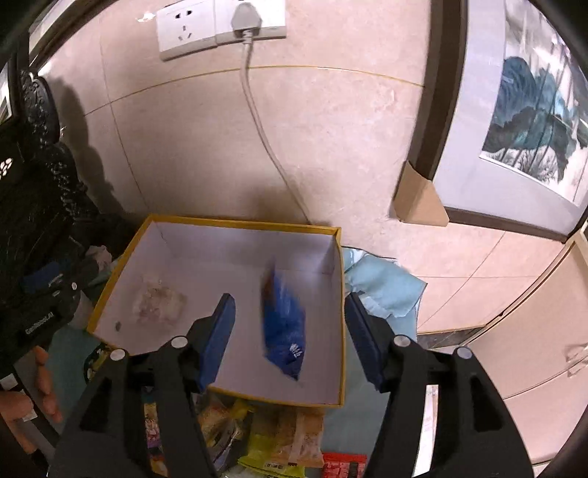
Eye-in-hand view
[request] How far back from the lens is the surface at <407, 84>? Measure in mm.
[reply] approximately 205 millimeters
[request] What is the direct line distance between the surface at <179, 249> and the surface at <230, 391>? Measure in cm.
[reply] approximately 29.5 centimeters
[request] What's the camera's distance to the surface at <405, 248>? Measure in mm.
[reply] approximately 417 millimeters
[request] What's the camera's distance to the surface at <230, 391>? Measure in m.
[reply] approximately 0.172 meters
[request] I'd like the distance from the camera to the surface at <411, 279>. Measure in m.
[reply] approximately 0.371 meters
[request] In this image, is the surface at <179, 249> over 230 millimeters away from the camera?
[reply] yes
